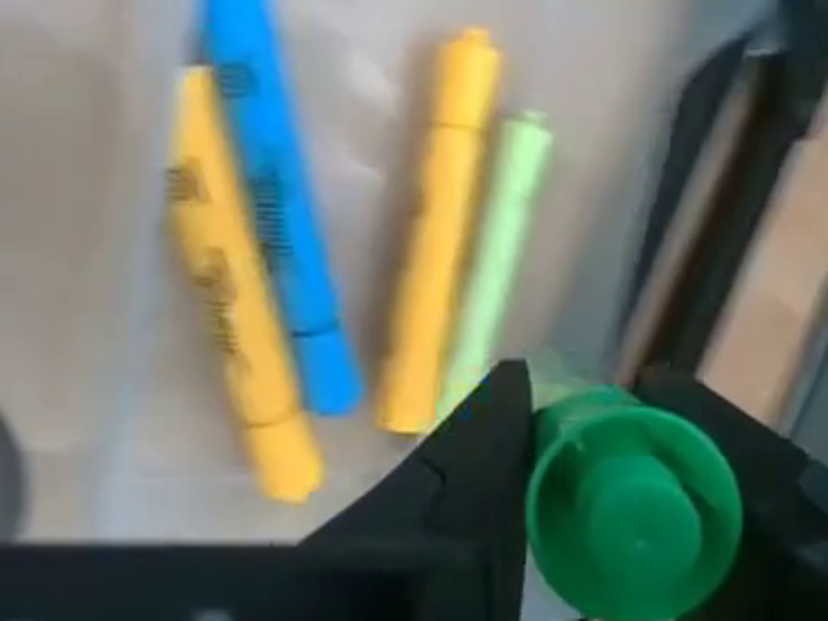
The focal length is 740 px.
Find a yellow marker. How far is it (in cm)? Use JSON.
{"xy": [213, 229], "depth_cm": 17.3}
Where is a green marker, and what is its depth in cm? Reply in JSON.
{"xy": [632, 495], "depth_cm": 6.7}
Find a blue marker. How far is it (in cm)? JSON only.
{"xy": [242, 46], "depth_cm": 17.0}
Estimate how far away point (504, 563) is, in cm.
6.6
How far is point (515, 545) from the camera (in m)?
0.07
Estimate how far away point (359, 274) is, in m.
0.23
